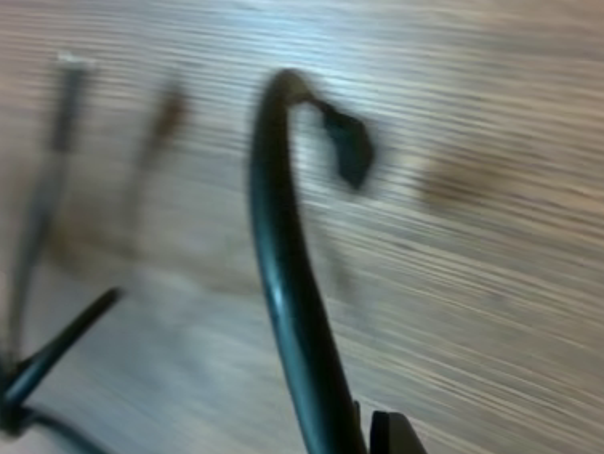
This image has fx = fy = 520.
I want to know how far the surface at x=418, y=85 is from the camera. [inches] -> 7.0 inches
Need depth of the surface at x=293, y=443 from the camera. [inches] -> 8.7 inches
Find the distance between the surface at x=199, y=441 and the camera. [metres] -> 0.251 metres
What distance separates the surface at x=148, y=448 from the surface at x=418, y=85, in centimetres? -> 22.1 centimetres
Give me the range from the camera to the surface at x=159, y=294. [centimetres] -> 25.7 centimetres
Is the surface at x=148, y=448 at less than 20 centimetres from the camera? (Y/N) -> N
